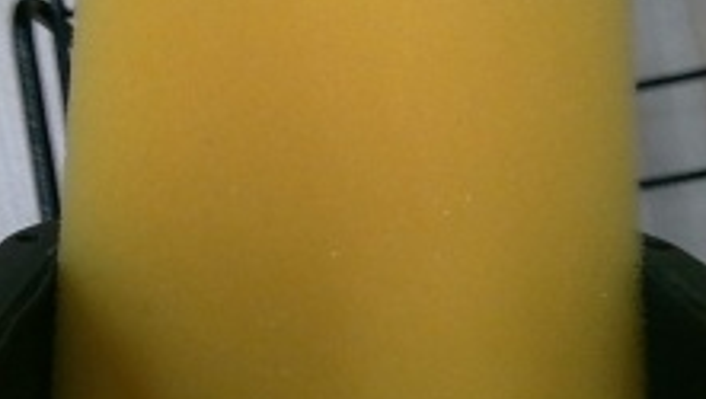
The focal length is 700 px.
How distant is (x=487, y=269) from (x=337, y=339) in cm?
1.6

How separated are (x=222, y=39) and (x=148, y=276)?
0.082ft

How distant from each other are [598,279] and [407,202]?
21 mm

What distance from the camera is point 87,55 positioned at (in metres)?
0.071

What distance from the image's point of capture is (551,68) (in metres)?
0.074

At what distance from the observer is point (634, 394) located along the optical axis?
7.4cm

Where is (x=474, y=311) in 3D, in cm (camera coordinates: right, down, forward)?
(1.2, 1.1, 7.0)

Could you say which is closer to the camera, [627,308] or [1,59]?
[627,308]

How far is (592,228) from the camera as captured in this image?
0.073m

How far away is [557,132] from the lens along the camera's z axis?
0.073 metres

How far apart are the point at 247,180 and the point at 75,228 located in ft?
0.062

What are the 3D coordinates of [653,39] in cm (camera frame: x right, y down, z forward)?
(6.6, -3.5, 16.4)

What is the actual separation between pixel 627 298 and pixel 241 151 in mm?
42

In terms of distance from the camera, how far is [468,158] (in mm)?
71

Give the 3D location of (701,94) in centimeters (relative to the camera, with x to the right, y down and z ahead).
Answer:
(7.5, -2.3, 16.3)

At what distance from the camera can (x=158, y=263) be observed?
67mm

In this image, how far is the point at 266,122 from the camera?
69mm

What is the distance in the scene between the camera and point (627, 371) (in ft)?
0.244

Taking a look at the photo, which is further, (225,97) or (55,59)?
(55,59)

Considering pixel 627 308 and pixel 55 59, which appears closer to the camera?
pixel 627 308
